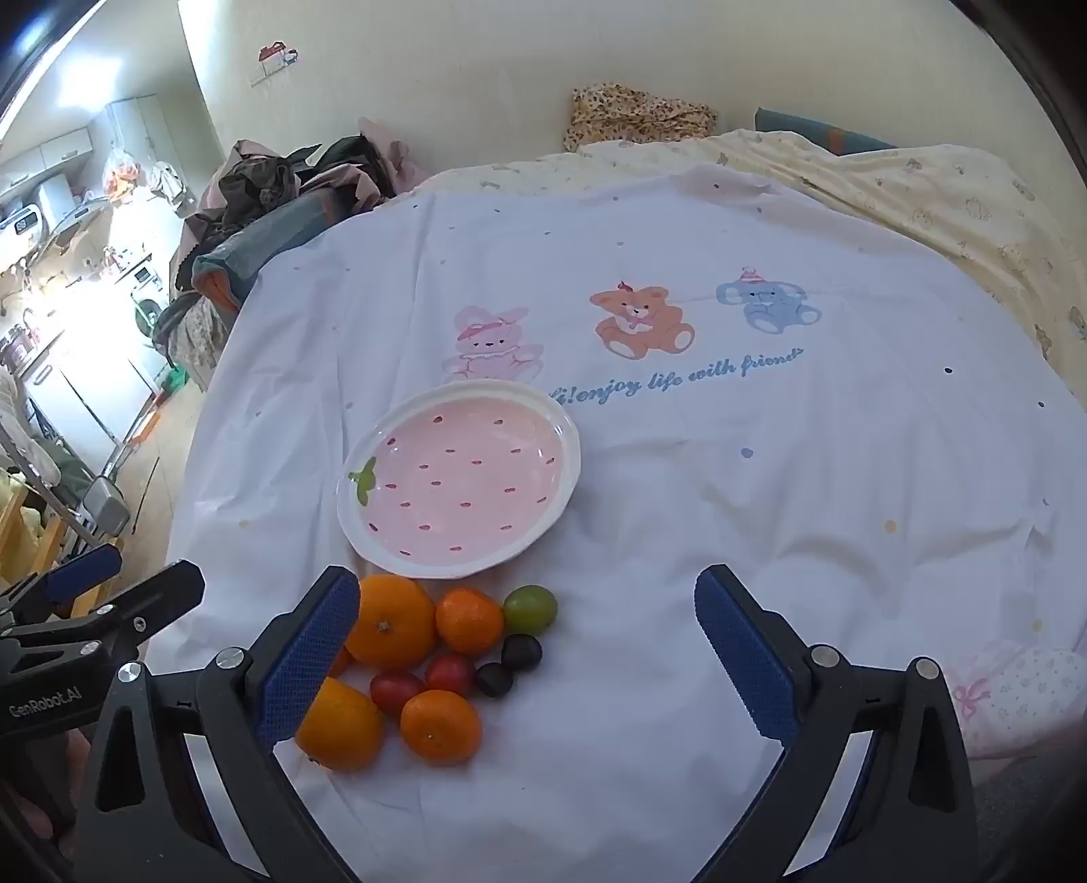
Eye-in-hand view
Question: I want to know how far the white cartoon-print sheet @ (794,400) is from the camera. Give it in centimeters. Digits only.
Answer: 31.1

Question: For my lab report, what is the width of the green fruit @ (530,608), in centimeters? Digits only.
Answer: 3.2

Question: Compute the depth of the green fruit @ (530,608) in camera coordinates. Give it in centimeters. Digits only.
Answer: 23.7

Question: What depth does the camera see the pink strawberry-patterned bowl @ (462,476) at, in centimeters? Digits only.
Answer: 34.6

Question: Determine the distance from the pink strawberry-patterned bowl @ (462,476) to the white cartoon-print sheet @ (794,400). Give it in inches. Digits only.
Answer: 11.7

